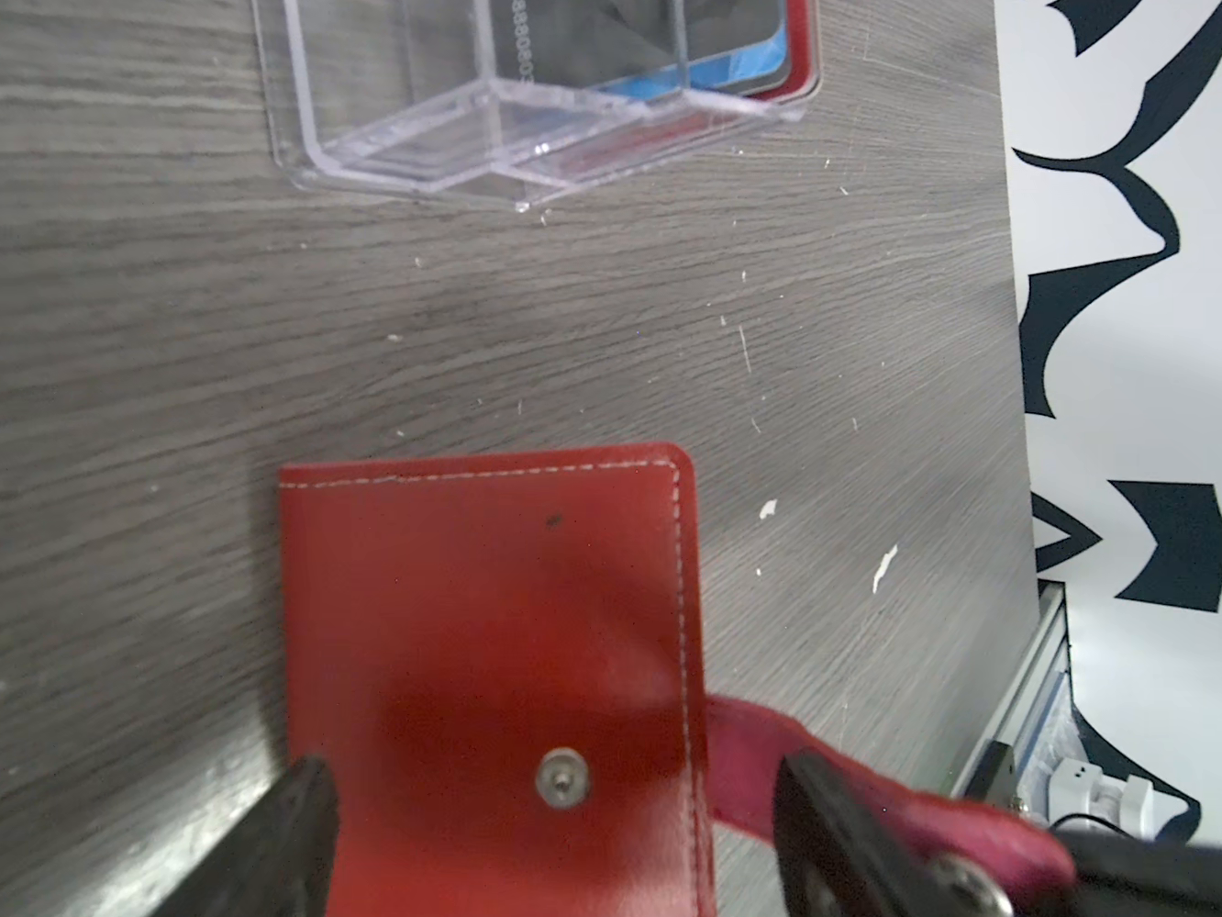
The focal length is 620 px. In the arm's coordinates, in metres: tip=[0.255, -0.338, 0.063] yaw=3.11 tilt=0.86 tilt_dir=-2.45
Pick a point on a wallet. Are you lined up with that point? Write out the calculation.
Wallet: pixel (494, 583)
Spot straight below the gripper: (507, 784)
Error right in the image ≈ -0.001 m
Error up in the image ≈ 0.030 m
Image right, in the arm's axes = (cos(yaw), sin(yaw)) = (cos(3.11), sin(3.11)) = (-1.000, 0.032)
Image up, in the arm's axes = (-sin(yaw), cos(yaw)) = (-0.032, -1.000)
Move = error right × image right + error up × image up = -0.001 × (-1.000, 0.032) + 0.030 × (-0.032, -1.000) = (0.000, -0.030) m
Goal = tip + move = (0.255, -0.338) + (0.000, -0.030) = (0.255, -0.368) m
Length of the move = √(0.000² + (-0.030)²) = 0.030 m
Lined up (within 0.02 m)? 0.030 ≥ 0.02, so no
